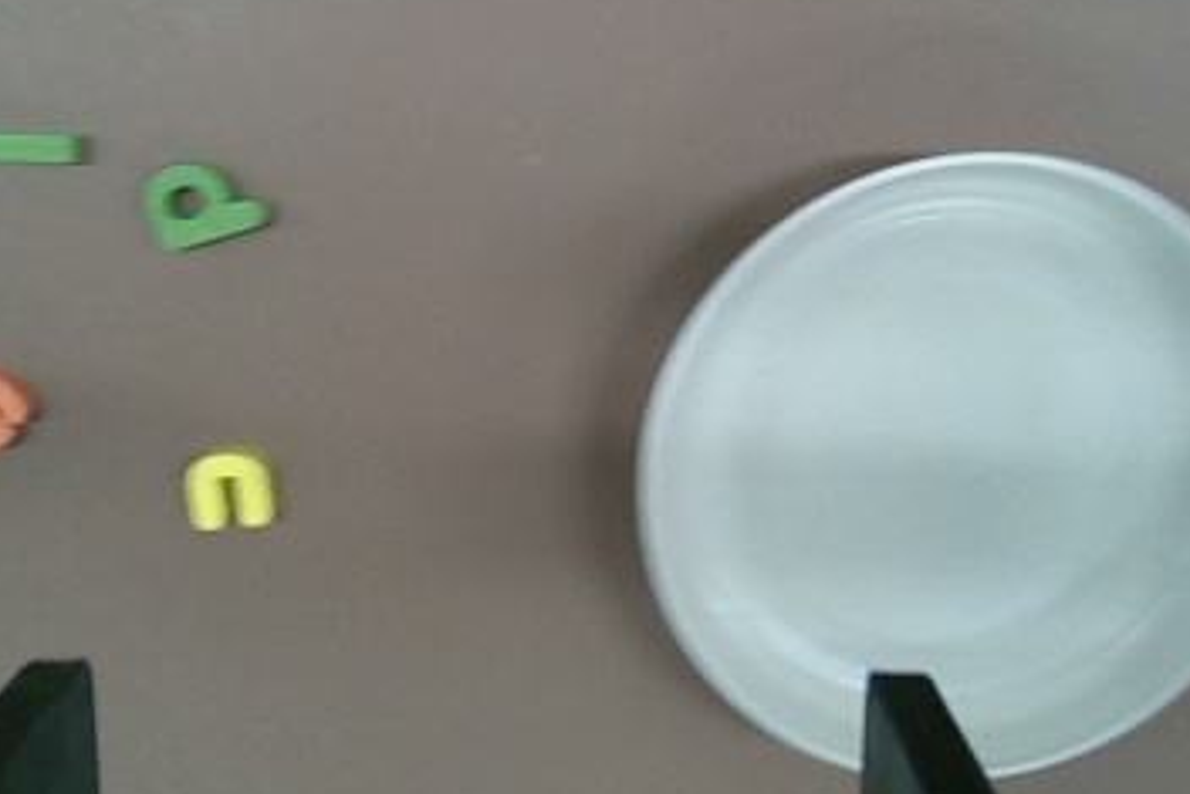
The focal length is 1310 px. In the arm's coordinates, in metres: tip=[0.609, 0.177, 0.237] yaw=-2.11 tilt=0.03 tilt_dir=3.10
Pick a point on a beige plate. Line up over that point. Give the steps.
Beige plate: pixel (971, 461)
Going straight down, the gripper lands at: (520, 305)
Gap right in the image ~ 0.140 m
Gap up in the image ~ -0.051 m
Image right, in the arm's axes = (cos(yaw), sin(yaw)) = (cos(-2.11), sin(-2.11)) = (-0.513, -0.858)
Image up, in the arm's axes = (-sin(yaw), cos(yaw)) = (0.858, -0.513)
Move = gap right * image right + gap up * image up = 0.140 * (-0.513, -0.858) + (-0.051) * (0.858, -0.513) = (-0.116, -0.094) m
Target = tip + move = (0.609, 0.177) + (-0.116, -0.094) = (0.493, 0.083) m
Length of the move = sqrt((-0.116)**2 + (-0.094)**2) = 0.149 m
Lined up already (within 0.02 m)? 0.149 >= 0.02, so no
